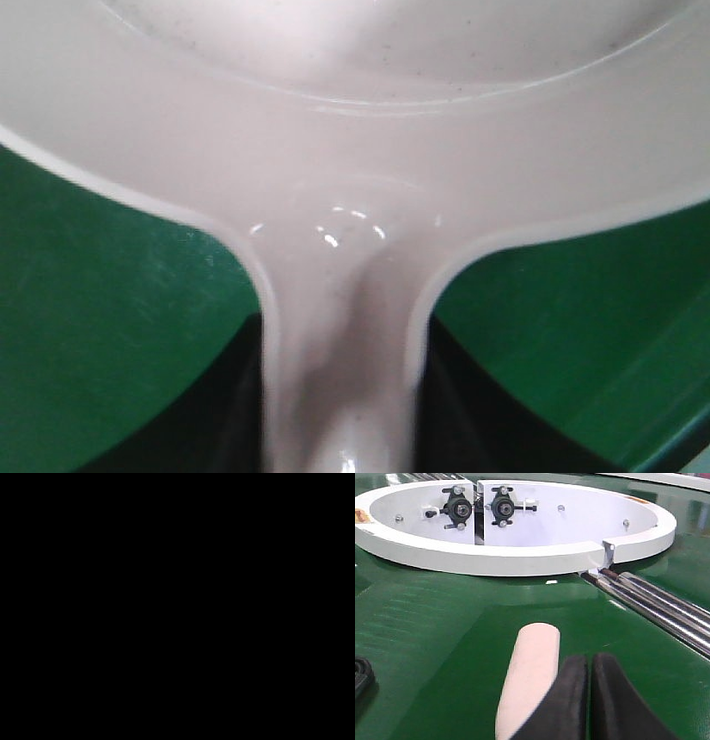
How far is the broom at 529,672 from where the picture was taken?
about 32.1 cm
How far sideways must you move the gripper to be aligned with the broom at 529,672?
left by 4.3 cm
